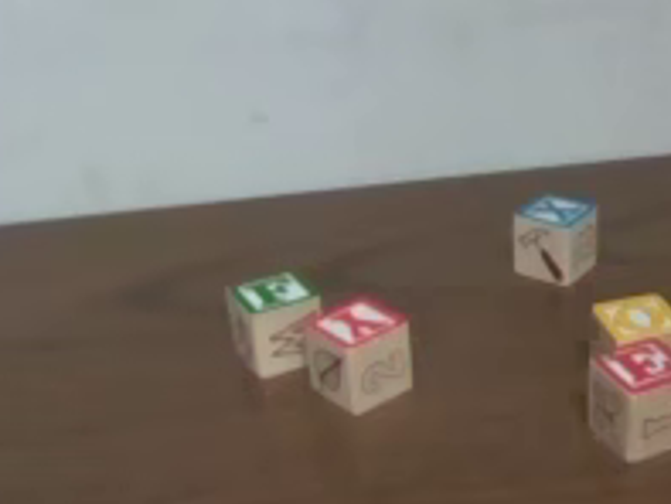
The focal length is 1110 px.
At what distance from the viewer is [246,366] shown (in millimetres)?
469

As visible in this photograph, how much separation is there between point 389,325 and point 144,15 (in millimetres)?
243

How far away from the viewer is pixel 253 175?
626 millimetres

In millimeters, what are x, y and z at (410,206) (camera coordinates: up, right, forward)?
(24, 42, 603)

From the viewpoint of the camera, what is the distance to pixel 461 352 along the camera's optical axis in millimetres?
462

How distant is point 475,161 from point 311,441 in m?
0.261

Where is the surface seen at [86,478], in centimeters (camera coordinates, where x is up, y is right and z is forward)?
(-8.1, -8.6, 41.3)

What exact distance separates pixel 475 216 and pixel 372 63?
3.91 inches

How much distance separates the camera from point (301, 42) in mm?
598

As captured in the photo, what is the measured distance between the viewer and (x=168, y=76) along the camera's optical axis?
1.971ft

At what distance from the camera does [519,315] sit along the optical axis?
0.484 meters

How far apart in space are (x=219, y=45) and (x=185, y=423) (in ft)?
0.762

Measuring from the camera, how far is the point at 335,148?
62.2cm

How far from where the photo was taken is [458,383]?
44.1cm

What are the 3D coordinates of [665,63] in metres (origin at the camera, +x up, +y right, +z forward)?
(0.108, 0.188, 0.615)

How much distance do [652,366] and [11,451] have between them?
23.8 centimetres

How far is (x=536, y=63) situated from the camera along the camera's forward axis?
0.610 m

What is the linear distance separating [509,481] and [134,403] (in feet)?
0.516
